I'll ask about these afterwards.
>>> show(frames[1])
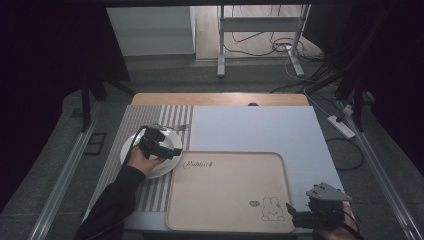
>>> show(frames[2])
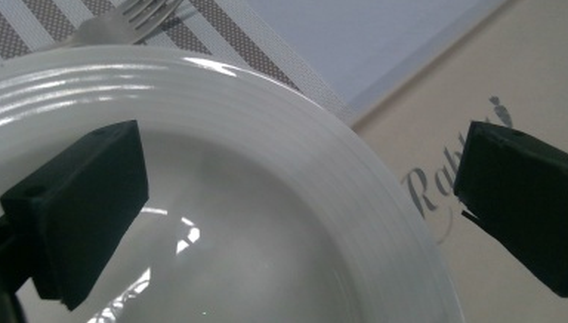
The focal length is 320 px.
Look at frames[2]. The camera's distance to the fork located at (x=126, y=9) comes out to 169 mm.
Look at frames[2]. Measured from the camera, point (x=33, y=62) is 107 mm away.
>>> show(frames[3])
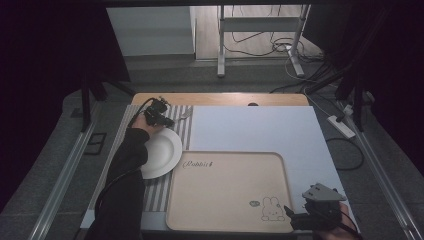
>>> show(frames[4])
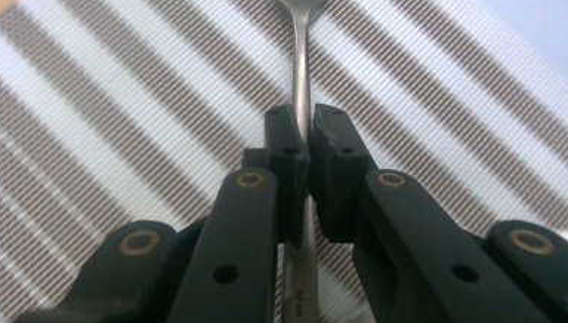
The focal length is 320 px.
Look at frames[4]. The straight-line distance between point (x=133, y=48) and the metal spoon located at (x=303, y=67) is 64 mm.
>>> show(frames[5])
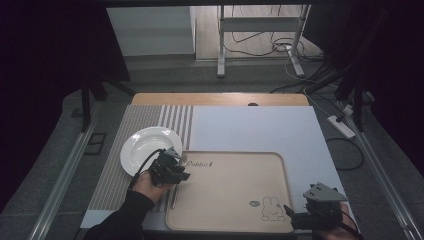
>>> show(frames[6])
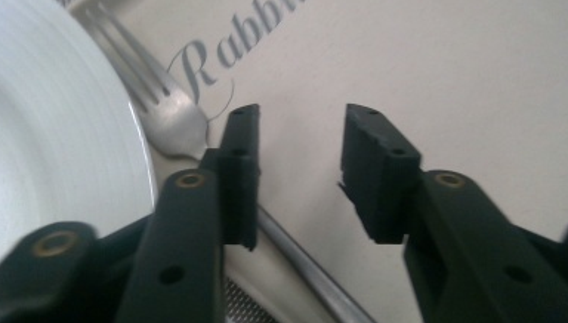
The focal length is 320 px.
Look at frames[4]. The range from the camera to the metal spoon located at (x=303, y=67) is 118 mm.
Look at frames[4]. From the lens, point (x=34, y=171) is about 112 mm away.
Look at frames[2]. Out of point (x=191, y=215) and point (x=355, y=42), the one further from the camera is point (x=355, y=42).
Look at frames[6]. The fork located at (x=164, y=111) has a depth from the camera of 130 mm.
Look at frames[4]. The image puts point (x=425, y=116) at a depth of 121 mm.
